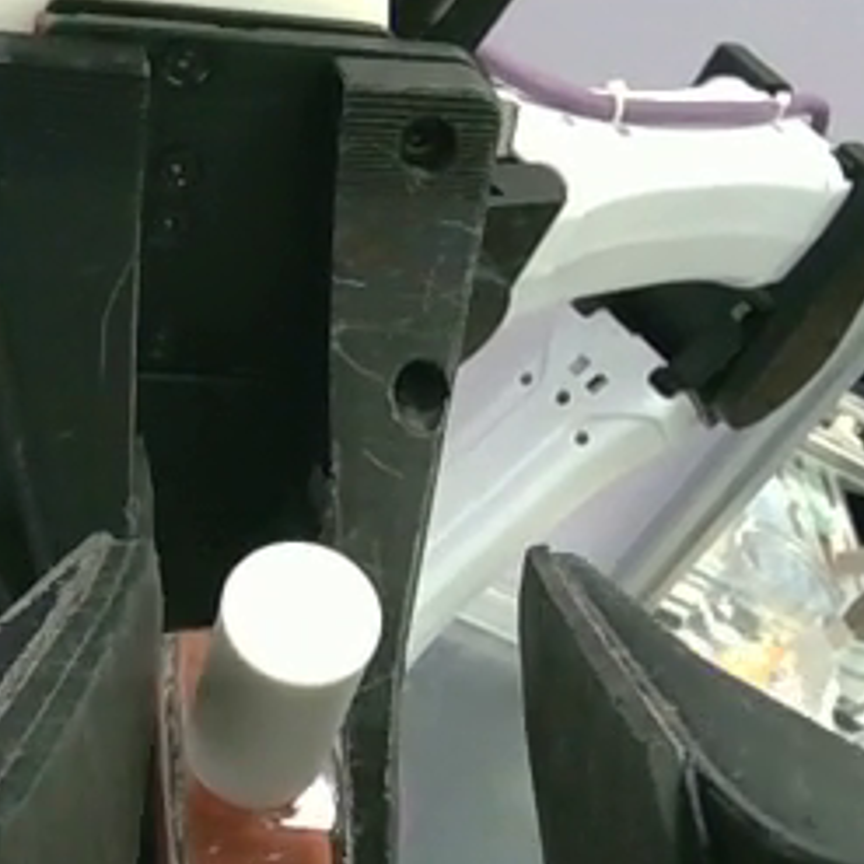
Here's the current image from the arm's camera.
<question>Could you tell me the width of the white cap @ 299,613? Give it in centimetres.</question>
<answer>1.4</answer>
<question>I want to know how far the small polish bottle @ 260,690 is from the camera. Give it in centimetres.</question>
<answer>12.8</answer>
